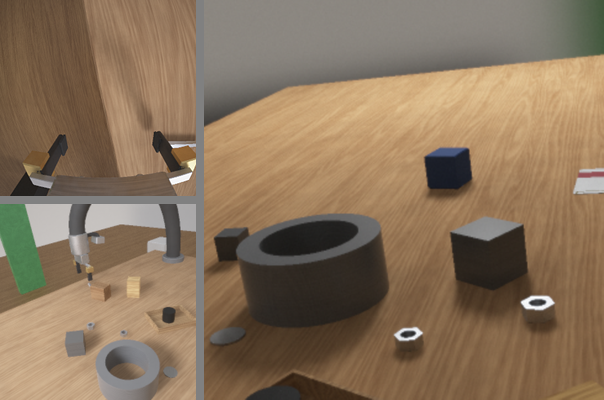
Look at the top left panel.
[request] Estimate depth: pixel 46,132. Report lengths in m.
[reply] 1.138 m.
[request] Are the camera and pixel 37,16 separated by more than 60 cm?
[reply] Yes.
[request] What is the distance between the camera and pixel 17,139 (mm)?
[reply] 1198 mm.
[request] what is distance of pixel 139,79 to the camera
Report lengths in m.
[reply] 0.119 m.
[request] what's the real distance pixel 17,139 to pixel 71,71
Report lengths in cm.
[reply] 99.3 cm.
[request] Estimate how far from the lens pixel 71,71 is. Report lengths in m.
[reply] 0.990 m.
